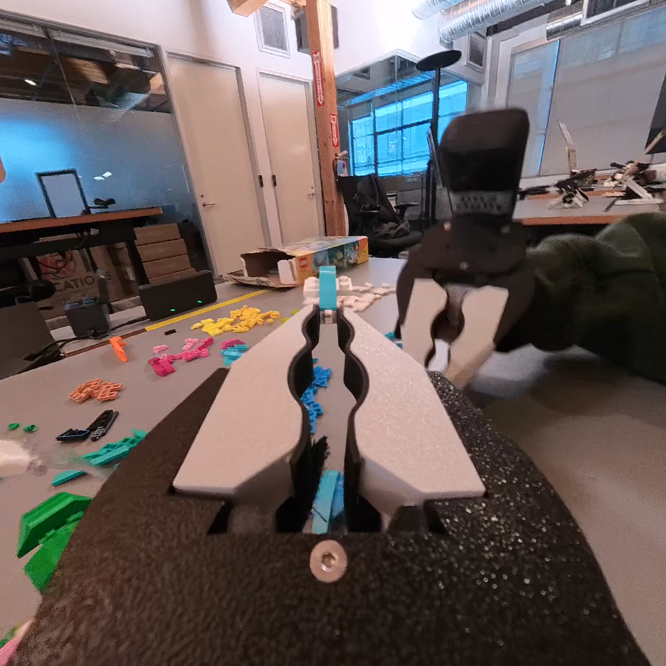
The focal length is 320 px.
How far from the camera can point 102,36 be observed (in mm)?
2976

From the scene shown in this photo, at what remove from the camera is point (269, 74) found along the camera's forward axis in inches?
168.48

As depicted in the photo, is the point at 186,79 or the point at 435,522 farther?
the point at 186,79

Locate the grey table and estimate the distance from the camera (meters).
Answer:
[560,474], 0.190 meters

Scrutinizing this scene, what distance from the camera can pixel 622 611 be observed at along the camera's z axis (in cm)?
12.8

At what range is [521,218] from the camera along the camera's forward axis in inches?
61.13

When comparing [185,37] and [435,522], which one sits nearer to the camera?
[435,522]

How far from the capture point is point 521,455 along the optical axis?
0.07m

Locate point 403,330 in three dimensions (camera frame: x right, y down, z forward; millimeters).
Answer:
(50, -1, 227)

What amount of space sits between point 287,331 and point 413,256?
174mm

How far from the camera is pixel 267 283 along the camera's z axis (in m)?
0.63

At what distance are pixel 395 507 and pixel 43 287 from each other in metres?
2.32

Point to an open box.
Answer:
(315, 258)

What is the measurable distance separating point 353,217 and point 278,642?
9.463 ft

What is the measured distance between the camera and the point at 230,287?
0.71 meters

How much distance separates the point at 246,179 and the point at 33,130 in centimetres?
217.3

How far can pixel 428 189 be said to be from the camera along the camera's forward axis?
3.13 meters

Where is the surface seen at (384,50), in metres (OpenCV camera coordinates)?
(0.660, -3.630, 4.212)

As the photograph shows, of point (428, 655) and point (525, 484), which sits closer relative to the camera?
point (428, 655)
